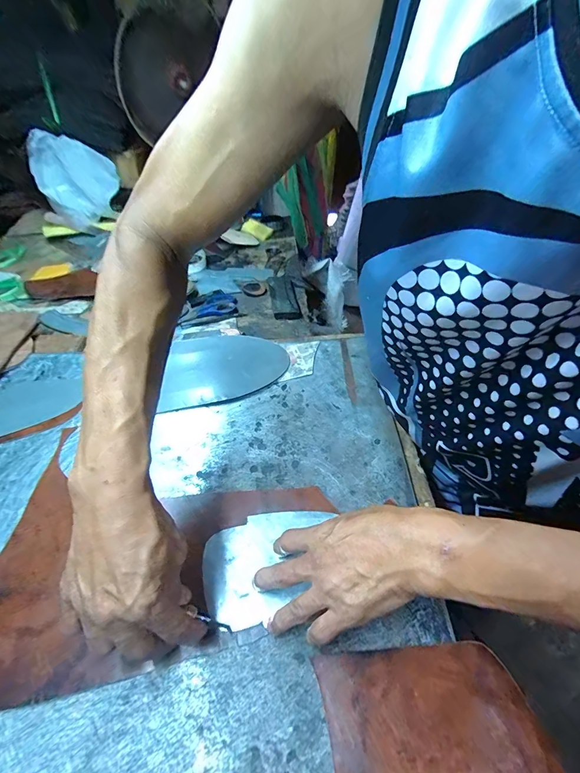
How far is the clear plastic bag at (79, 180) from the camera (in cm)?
93.9
